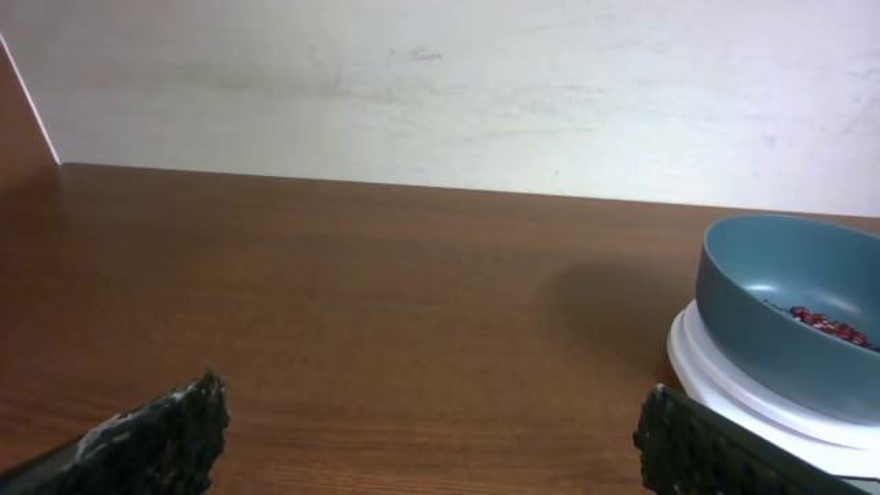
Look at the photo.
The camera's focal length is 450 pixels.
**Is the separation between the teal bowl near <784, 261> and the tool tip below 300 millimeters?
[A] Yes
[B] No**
[B] No

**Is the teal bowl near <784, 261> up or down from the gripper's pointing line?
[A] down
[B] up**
[A] down

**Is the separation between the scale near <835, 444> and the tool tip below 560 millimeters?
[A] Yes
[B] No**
[A] Yes

